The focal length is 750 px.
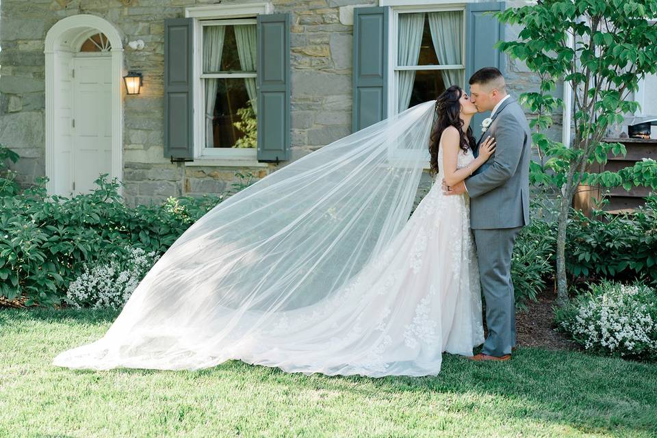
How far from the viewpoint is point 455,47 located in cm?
825

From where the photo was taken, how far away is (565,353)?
16.1 ft

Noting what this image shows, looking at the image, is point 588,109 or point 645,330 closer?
point 645,330

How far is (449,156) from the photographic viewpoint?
4.68 metres

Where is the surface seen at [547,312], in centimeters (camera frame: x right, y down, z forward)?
(172, 74, 594)

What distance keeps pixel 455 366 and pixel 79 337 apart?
2492 mm

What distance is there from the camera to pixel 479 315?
488 cm

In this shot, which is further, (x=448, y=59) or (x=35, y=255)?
(x=448, y=59)

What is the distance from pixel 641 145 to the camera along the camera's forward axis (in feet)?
24.5

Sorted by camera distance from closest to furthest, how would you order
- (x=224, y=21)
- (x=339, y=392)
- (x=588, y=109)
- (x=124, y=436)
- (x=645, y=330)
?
(x=124, y=436) < (x=339, y=392) < (x=645, y=330) < (x=588, y=109) < (x=224, y=21)

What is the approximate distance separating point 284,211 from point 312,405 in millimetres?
1460

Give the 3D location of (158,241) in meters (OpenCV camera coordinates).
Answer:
(-1.49, 0.19, 6.57)

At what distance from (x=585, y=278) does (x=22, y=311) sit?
15.5ft

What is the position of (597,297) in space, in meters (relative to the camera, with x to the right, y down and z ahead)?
(1.91, 0.56, 5.34)

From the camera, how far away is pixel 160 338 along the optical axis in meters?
4.50

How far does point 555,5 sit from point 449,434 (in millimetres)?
3133

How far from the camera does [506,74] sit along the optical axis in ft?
26.2

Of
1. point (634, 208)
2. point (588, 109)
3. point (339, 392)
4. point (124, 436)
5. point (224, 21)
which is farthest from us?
point (224, 21)

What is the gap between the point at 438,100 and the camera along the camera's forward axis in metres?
4.83

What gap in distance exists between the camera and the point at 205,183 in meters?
9.07

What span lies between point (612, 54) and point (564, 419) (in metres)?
2.80

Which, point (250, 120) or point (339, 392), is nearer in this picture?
point (339, 392)

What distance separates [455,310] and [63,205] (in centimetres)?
363
